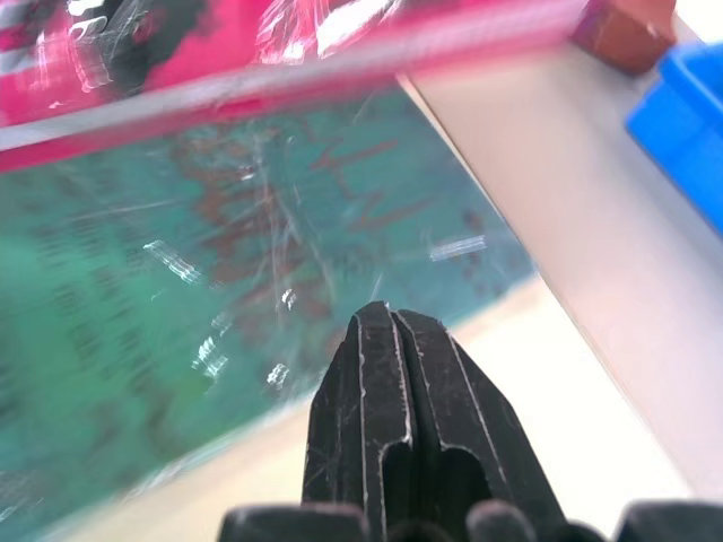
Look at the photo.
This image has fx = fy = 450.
Depth of point (382, 206) from the viewer (inches)? Answer in a sentence.
Answer:
I'd say 8.6 inches.
Depth of point (710, 343) from the viewer (inches)? Answer in a sentence.
Answer:
The depth is 10.2 inches.
Say the depth of point (663, 260). I need it in inches. Tell me briefly.
Answer:
Estimated at 11.0 inches.
Does point (419, 368) fall at a range of less than 2 inches from the camera?
Answer:
nope
What's the distance to point (375, 236) from the camera position (inches)? Answer in a sentence.
Answer:
The depth is 8.2 inches.
